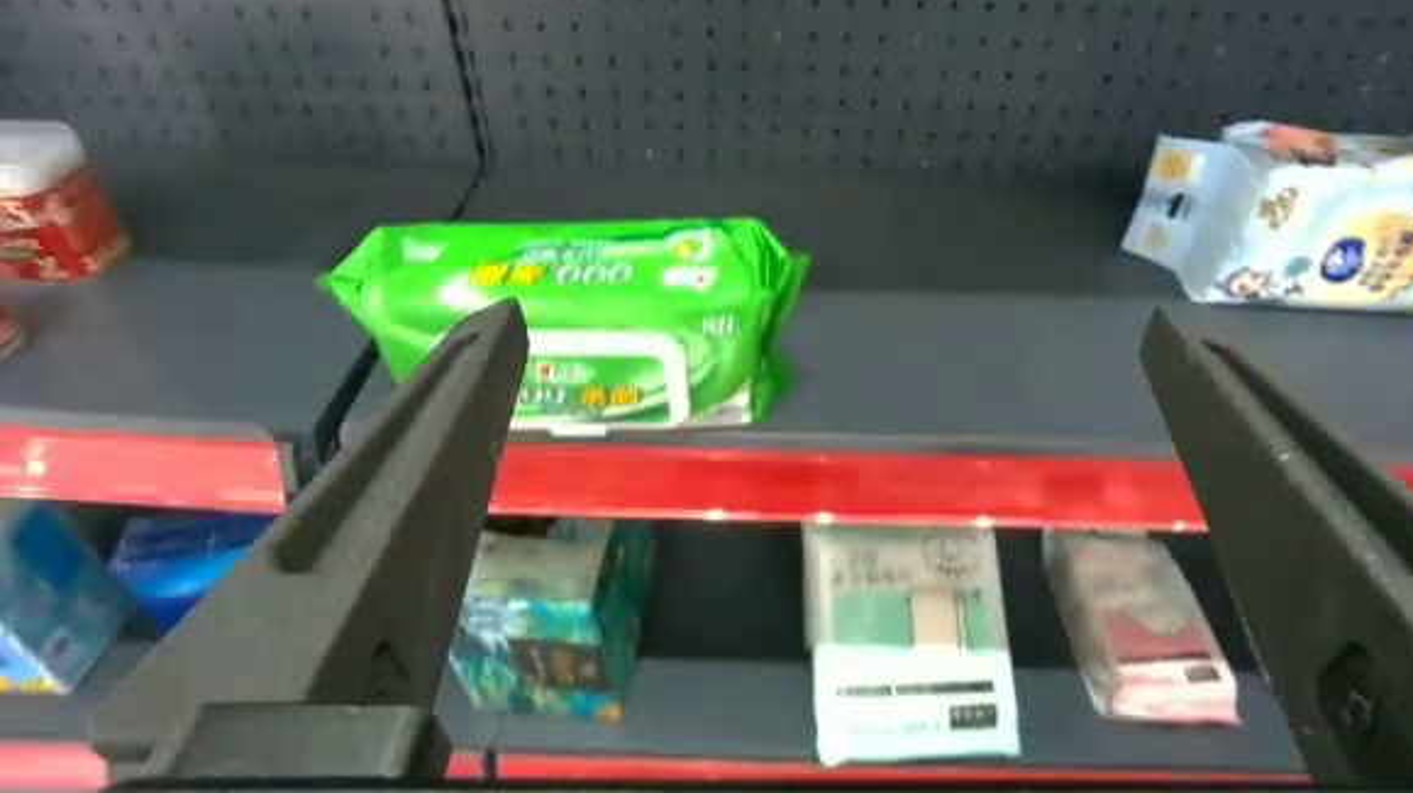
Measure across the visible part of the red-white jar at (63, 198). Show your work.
Physical size ≈ 9.5 cm
Endpoints: (63, 125), (63, 279)
Size in the image = 279 - 125 = 154 px
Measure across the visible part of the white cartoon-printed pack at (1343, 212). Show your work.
Physical size ≈ 10.7 cm
Endpoints: (1339, 309), (1347, 134)
Size in the image = √((1347 - 1339)² + (309 - 134)²) = 175 px
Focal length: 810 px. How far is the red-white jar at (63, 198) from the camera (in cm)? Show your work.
Distance = focal length · physical size / size in the image = 810 · 9.5 / 154 = 50.0 cm
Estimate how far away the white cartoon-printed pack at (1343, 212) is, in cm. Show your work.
Distance = focal length · physical size / size in the image = 810 · 10.7 / 175 = 49.5 cm
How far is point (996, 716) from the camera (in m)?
0.691
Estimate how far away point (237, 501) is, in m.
0.443
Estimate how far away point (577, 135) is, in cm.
63.9
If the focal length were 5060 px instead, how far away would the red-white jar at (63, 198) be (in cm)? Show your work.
Distance = focal length · physical size / size in the image = 5060 · 9.5 / 154 = 312.1 cm
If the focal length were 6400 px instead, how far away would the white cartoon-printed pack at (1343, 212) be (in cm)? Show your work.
Distance = focal length · physical size / size in the image = 6400 · 10.7 / 175 = 391.3 cm
